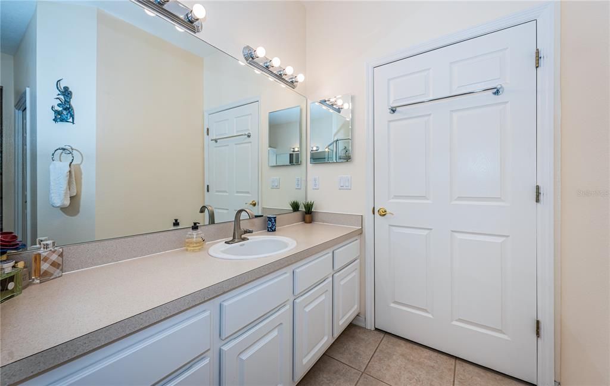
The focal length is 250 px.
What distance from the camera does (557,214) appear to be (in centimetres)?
132

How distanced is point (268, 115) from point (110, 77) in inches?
41.2

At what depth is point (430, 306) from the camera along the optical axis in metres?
1.69

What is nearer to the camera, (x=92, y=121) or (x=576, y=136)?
(x=92, y=121)

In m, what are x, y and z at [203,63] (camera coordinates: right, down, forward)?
(-0.60, -0.76, 1.44)

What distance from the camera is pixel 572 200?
1.29 m

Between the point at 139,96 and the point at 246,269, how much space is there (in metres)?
0.96

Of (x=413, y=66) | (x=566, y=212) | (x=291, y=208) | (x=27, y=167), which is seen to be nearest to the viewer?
(x=27, y=167)

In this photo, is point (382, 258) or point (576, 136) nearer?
point (576, 136)

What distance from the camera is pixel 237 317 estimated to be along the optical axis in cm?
93

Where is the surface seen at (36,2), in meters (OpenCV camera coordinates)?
(-0.97, -0.69, 0.89)

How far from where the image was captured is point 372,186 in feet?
6.26

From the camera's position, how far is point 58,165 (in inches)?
36.8

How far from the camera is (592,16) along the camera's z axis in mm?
1229

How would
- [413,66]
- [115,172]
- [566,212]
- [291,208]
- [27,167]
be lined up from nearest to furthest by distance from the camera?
[27,167] < [115,172] < [566,212] < [413,66] < [291,208]

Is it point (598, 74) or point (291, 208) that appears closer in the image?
point (598, 74)

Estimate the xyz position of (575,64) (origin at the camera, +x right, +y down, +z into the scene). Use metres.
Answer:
(1.40, -0.67, 1.27)

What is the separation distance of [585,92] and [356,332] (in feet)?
6.58

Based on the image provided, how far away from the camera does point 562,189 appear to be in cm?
131

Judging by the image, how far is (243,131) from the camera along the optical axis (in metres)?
1.72

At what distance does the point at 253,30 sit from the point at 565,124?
6.53ft

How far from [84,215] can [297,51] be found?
200 cm

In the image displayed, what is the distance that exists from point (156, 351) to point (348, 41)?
2303mm
